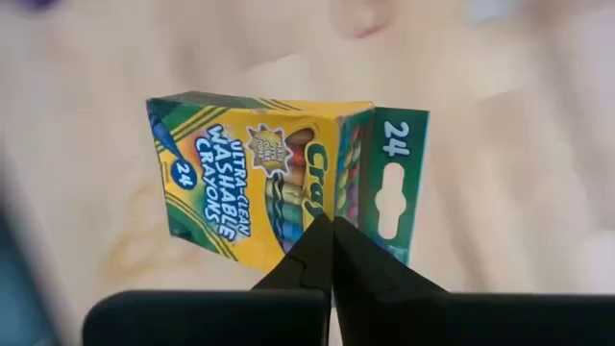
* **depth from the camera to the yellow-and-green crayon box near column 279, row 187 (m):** 0.117
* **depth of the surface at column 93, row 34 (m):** 0.236
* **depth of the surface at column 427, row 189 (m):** 0.267
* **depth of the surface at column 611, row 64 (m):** 0.280
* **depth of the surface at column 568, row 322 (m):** 0.035
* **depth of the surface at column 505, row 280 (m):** 0.277
